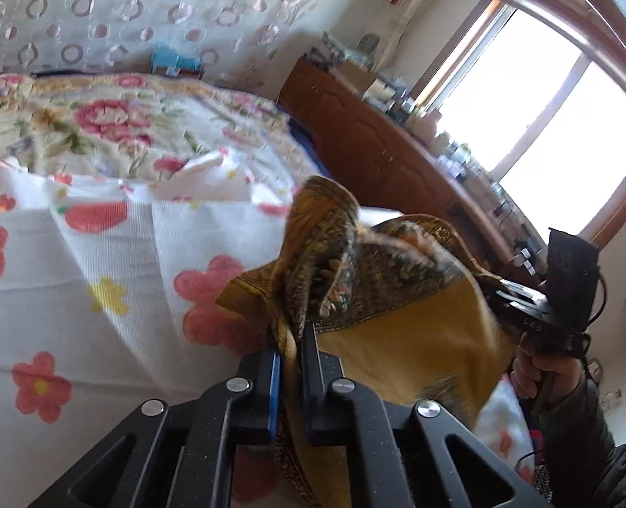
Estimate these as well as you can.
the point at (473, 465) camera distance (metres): 0.05
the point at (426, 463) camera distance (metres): 0.05
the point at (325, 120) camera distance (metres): 1.58
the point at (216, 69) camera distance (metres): 1.41
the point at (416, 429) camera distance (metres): 0.06
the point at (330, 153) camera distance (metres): 1.58
